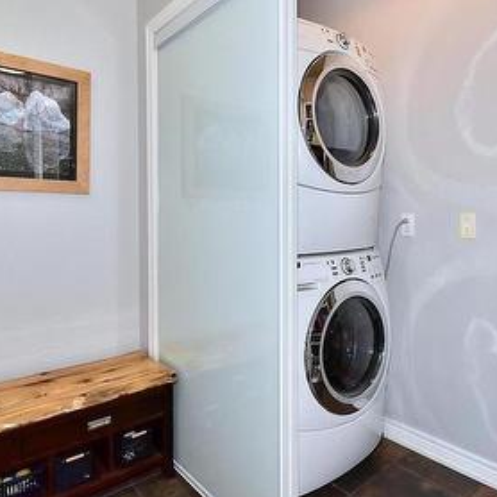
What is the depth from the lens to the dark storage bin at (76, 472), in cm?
161.9
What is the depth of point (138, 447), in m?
1.79
